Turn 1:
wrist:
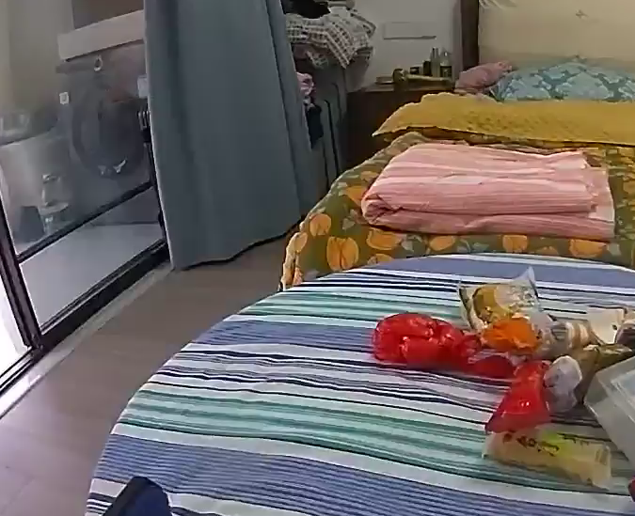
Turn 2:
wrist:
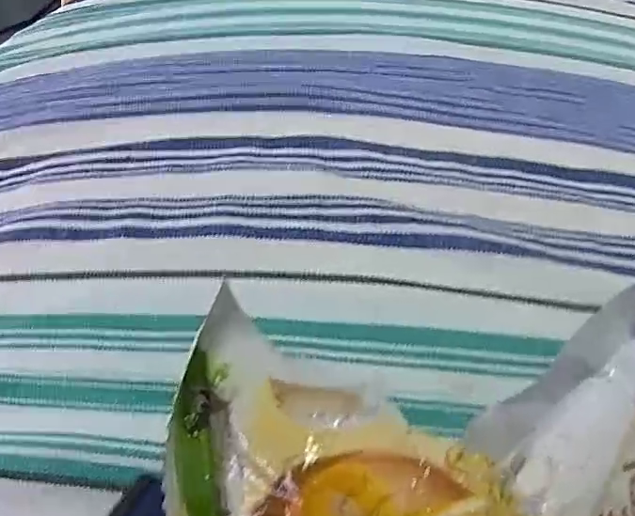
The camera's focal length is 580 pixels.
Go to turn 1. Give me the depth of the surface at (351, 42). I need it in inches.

94.8

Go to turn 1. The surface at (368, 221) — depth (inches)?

32.0

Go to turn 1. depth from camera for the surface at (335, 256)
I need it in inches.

31.0

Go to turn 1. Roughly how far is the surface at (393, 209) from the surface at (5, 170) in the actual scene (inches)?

85.7

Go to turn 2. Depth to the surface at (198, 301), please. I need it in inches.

5.9

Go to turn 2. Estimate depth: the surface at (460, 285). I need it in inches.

5.8

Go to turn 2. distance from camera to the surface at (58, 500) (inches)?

4.6

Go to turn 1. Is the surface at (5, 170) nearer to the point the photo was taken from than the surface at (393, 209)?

no

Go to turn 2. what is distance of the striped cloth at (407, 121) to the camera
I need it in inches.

7.7

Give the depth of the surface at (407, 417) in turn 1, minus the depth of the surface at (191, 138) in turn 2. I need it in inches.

9.5

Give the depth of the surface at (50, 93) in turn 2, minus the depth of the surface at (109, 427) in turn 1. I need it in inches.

-41.3

